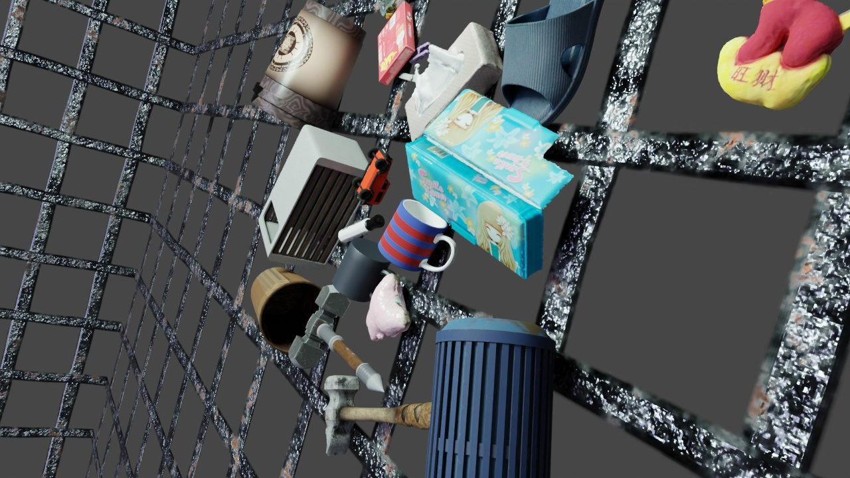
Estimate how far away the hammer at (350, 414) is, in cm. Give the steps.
Edge pixels: (325, 415), (430, 415)
Physical size parallel to the image plane ≈ 14.9 cm
Apparent size = 430 − 325 = 105 px
Focal length ≈ 610 px
Depth = focal length × physical size / apparent size = 610 × 14.9 / 105 = 86.6 cm
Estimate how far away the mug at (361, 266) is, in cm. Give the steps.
Edge pixels: (376, 242), (345, 297)
Physical size parallel to the image plane ≈ 9.9 cm
Apparent size = √((376 − 345)² + (297 − 242)²) = 63 px
Depth = focal length × physical size / apparent size = 610 × 9.9 / 63 = 95.9 cm
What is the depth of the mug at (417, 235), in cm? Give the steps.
Edge pixels: (388, 223), (453, 258)
Physical size parallel to the image plane ≈ 10.5 cm
Apparent size = √((453 − 388)² + (258 − 223)²) = 74 px
Depth = focal length × physical size / apparent size = 610 × 10.5 / 74 = 86.6 cm
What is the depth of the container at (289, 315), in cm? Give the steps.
Edge pixels: (302, 277), (267, 342)
Physical size parallel to the image plane ≈ 13.9 cm
Apparent size = √((302 − 267)² + (342 − 277)²) = 74 px
Depth = focal length × physical size / apparent size = 610 × 13.9 / 74 = 114.6 cm
